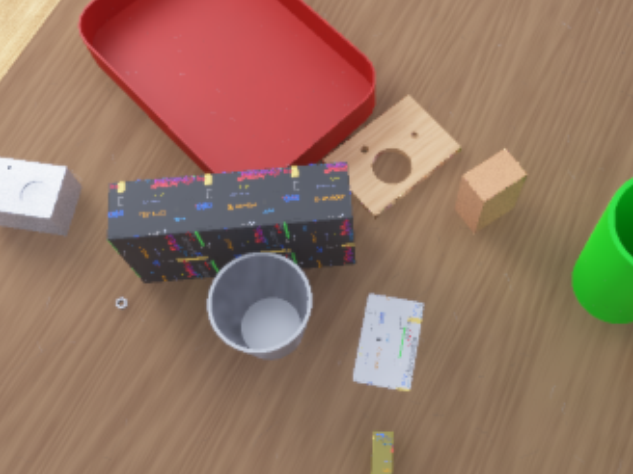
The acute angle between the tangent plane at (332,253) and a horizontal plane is 90 deg.
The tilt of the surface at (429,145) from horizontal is 0 deg.
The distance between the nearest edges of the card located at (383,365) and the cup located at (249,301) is 5 centimeters.
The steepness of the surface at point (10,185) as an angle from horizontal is 1 deg.
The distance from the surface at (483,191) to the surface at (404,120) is 15 centimeters.
